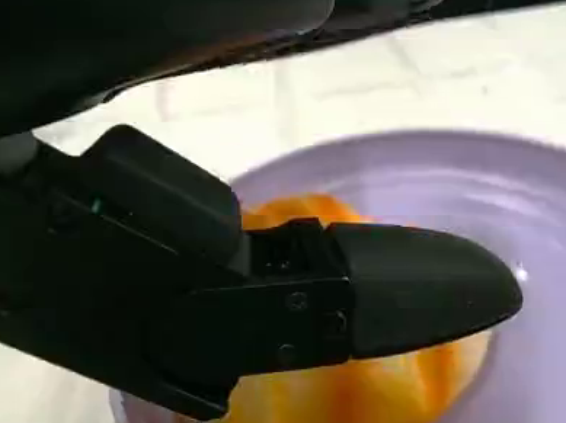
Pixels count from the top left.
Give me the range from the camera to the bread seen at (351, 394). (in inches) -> Roughly 6.2 inches.
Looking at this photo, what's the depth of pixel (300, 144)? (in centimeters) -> It's roughly 33.9 centimeters from the lens.
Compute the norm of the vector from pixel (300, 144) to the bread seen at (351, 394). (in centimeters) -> It's about 20.2 centimeters.
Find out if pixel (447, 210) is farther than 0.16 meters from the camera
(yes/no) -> Yes
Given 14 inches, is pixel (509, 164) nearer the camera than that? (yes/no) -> Yes
